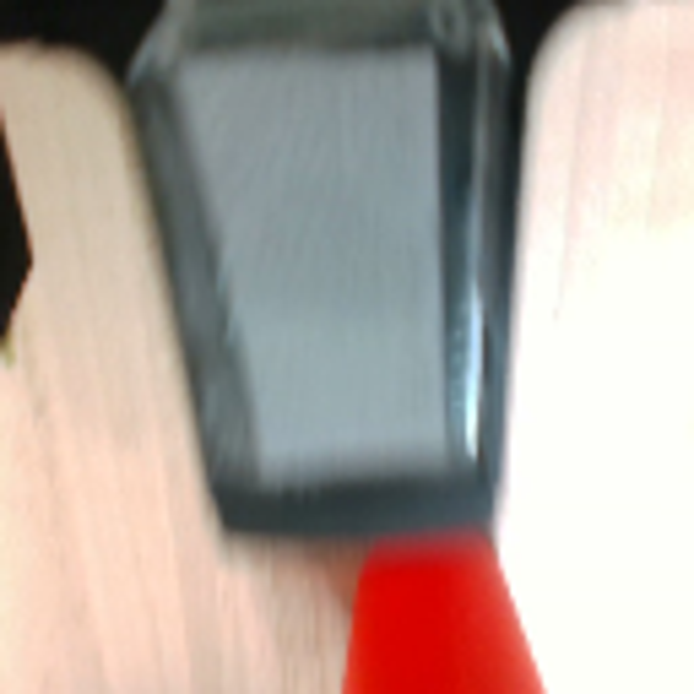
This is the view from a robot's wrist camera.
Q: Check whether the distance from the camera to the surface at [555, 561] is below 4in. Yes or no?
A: No.
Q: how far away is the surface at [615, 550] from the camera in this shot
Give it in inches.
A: Around 9.2in.
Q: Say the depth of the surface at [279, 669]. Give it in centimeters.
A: Roughly 26.4cm.
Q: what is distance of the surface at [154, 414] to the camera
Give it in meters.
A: The surface at [154, 414] sits about 0.226m away.
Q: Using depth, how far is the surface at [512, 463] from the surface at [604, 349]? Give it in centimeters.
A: Somewhere around 4.0cm.
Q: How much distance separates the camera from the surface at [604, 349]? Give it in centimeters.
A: About 20.8cm.
